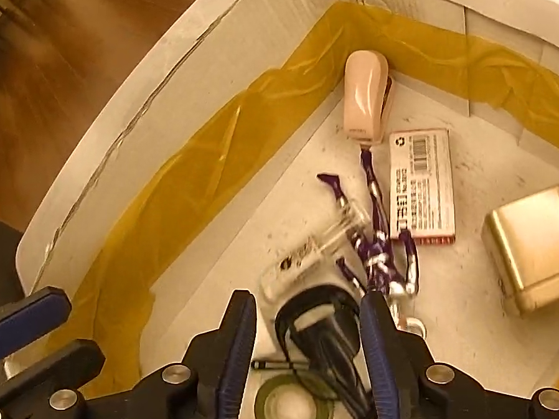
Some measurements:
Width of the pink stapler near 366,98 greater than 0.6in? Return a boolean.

true

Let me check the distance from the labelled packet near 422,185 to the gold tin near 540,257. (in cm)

I'd say 8.3cm.

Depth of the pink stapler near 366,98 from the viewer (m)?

I'd estimate 0.227m.

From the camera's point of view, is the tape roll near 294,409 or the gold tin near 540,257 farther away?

I think the tape roll.

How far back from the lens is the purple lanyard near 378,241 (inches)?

Roughly 8.4in from the viewpoint.

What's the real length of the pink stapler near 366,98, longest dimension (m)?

Somewhere around 0.060m.

